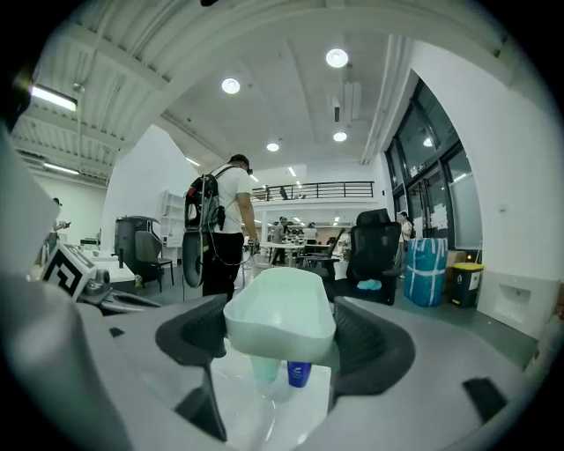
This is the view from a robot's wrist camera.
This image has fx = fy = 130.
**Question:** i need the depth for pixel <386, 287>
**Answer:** 79.2 cm.

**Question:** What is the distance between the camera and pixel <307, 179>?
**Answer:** 567.0 cm.

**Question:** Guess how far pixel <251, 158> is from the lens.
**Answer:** 598.8 cm.

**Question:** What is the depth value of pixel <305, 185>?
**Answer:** 563.1 cm.

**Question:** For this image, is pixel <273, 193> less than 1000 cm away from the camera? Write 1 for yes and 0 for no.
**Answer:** 1

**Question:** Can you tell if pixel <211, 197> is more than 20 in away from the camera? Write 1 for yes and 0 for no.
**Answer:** 1

